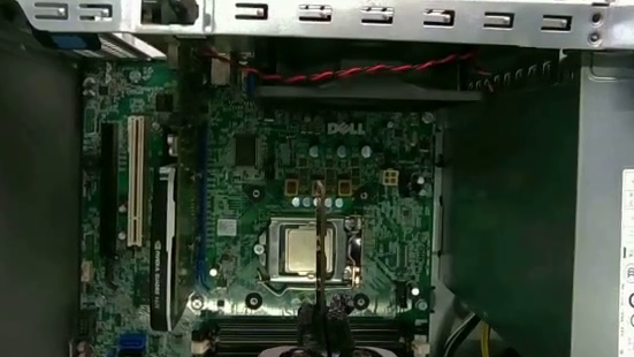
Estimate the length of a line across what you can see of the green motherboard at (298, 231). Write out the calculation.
Physical span ≈ 24.2 cm
Opposite edges: (83, 227), (432, 235)
Span in pixels = sqrt((432 - 83)^2 + (235 - 227)^2) = 349 px
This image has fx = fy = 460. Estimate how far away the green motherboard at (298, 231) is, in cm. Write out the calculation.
Distance from the camera = focal length * physical span / span in pixels = 460 * 24.2 / 349 = 31.9 cm
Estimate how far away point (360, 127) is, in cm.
31.8
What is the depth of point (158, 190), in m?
0.245
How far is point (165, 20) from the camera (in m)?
0.157
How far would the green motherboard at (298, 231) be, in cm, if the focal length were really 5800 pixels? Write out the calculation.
Distance from the camera = focal length * physical span / span in pixels = 5800 * 24.2 / 349 = 402.2 cm
